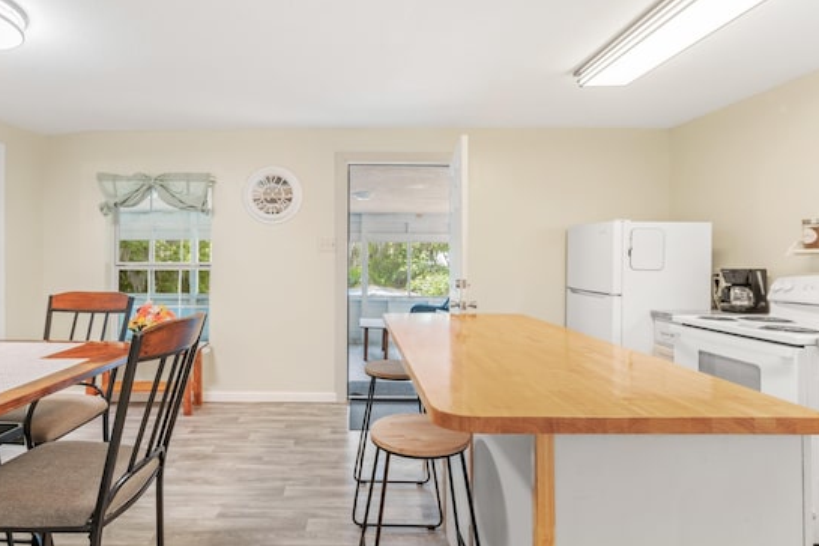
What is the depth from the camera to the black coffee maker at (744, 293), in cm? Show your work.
Edge pixels: (713, 290), (768, 290)
Real span across the view ≈ 33.2 cm
Span in pixels = 768 − 713 = 55 px
Focal length ≈ 460 px
Distance = focal length × real span / span in pixels = 460 × 33.2 / 55 = 277.7 cm
